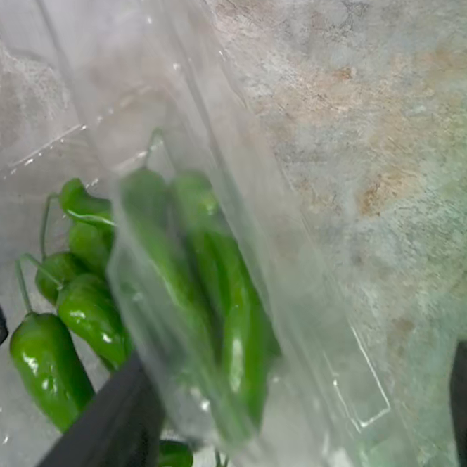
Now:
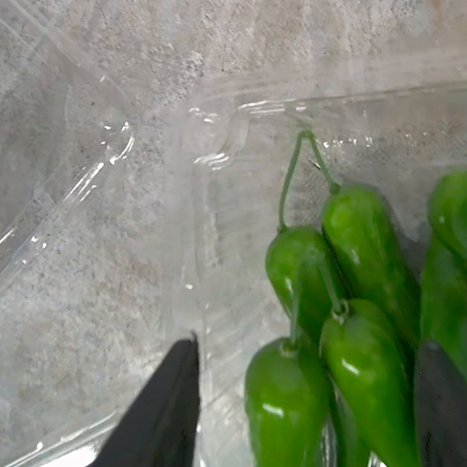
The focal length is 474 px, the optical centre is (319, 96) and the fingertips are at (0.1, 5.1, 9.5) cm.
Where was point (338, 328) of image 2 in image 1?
[63, 293]
